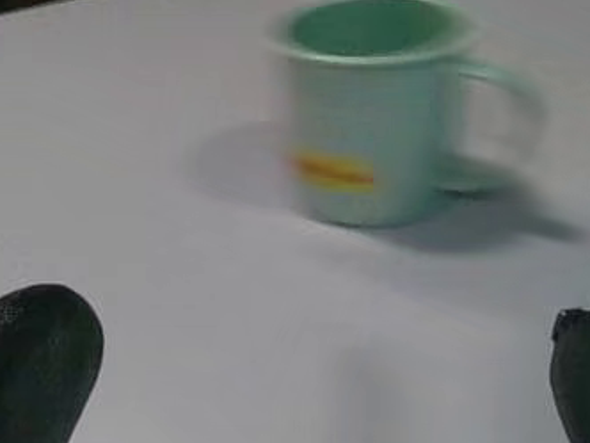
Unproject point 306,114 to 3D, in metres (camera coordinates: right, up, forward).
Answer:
(0.004, 0.042, 0.296)

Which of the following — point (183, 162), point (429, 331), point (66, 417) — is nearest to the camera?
point (66, 417)

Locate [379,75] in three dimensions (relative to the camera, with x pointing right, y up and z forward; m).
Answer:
(0.031, 0.054, 0.275)

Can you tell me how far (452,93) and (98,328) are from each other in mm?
224

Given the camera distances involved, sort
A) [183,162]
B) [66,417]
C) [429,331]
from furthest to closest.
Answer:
[183,162] > [429,331] > [66,417]

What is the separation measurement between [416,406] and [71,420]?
0.553 ft

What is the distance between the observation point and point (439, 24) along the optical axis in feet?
1.014

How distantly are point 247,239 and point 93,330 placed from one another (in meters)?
0.223

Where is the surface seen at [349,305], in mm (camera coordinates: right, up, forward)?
(21, -33, 285)

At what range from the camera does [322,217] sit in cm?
33.1

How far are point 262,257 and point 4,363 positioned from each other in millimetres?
241

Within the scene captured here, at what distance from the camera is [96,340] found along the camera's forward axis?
3.99 inches

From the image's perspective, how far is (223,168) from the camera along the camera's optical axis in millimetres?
370

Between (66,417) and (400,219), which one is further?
(400,219)

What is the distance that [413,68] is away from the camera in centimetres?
27.5

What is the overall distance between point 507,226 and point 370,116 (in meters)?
0.082

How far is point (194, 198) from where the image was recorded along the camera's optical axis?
351mm

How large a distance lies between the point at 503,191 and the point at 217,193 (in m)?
0.134

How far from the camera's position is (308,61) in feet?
0.916

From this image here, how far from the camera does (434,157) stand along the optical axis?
1.015 ft

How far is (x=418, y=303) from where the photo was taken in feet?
0.928

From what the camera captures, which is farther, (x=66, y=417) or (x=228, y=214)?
(x=228, y=214)
